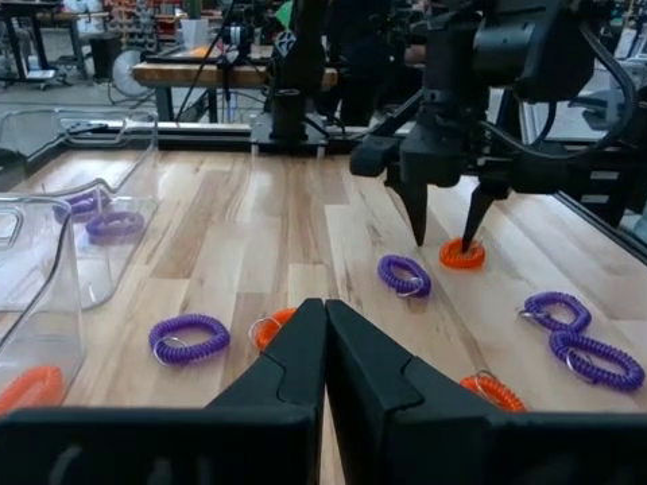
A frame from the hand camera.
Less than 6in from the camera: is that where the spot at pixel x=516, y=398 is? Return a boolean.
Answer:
false
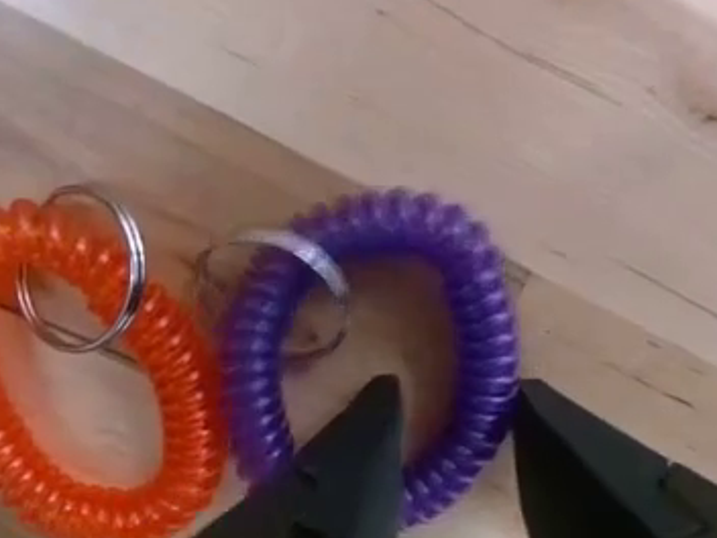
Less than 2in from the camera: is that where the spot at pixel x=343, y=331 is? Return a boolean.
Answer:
false
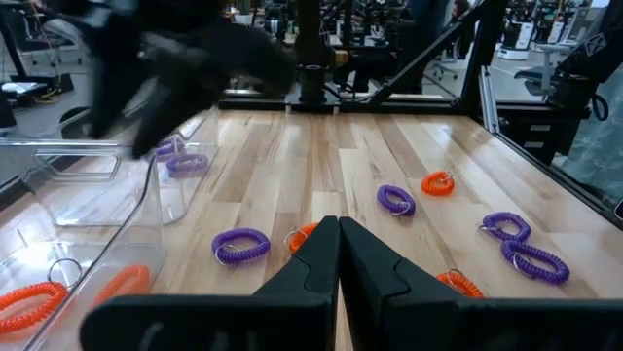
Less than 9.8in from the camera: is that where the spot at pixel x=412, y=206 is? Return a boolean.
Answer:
false
